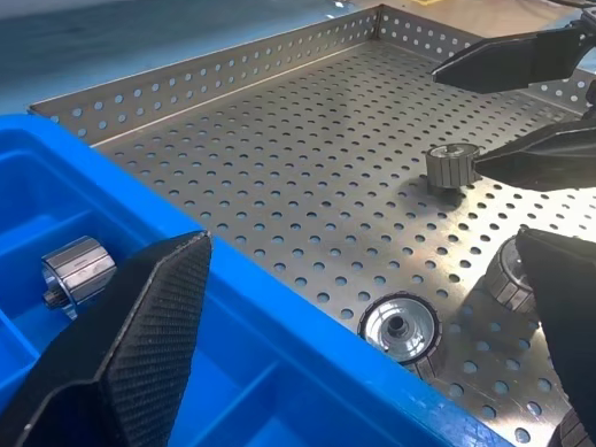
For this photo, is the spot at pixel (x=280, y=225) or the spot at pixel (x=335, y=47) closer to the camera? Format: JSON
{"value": "spot at pixel (x=280, y=225)"}
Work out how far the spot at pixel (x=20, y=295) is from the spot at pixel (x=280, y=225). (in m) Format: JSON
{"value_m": 0.133}
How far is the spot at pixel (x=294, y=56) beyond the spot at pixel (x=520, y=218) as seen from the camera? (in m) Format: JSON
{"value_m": 0.146}
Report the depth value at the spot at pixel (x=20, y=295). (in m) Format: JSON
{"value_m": 0.190}
